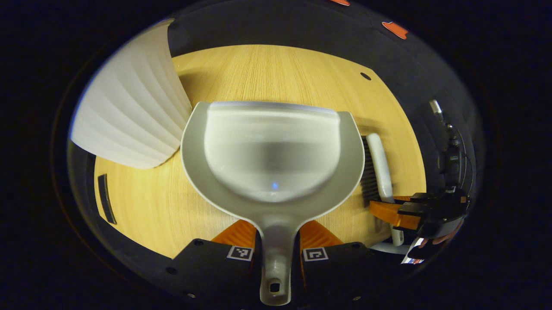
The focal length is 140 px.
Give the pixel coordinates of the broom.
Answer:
(379, 163)

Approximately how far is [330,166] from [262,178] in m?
0.08

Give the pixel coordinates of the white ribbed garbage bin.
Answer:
(129,116)

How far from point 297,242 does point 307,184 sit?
8.1cm

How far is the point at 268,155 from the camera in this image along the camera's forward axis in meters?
0.16

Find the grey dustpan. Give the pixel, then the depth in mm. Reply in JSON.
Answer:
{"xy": [276, 155], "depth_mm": 161}

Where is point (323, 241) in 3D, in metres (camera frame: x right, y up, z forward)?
(0.035, -0.070, 0.079)

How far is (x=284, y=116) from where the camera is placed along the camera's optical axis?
0.16 m

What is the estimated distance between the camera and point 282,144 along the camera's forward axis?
0.16 m

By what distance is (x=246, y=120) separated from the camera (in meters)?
0.16

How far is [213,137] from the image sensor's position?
155mm

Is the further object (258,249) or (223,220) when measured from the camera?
(223,220)

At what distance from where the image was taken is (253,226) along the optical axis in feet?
0.34

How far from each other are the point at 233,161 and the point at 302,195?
0.294 feet

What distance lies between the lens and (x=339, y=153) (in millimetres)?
163

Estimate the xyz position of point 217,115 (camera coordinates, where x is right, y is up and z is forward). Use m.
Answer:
(-0.072, 0.060, 0.156)

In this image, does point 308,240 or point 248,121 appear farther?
point 248,121

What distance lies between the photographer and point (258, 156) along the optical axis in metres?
0.16

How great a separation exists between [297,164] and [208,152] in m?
0.11
